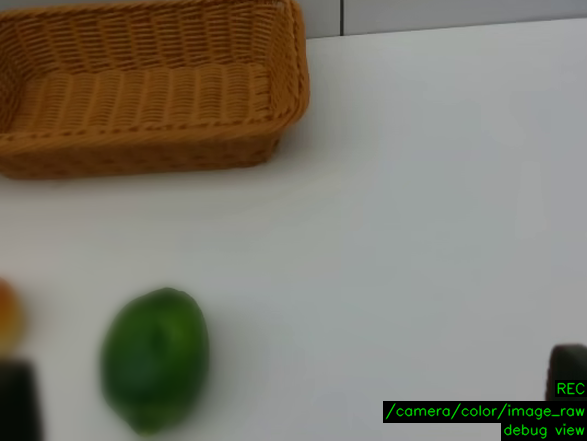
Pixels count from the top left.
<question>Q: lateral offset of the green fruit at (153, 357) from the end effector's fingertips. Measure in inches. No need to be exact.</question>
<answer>left: 3 in</answer>
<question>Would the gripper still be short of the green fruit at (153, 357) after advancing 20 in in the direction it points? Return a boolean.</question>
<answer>false</answer>
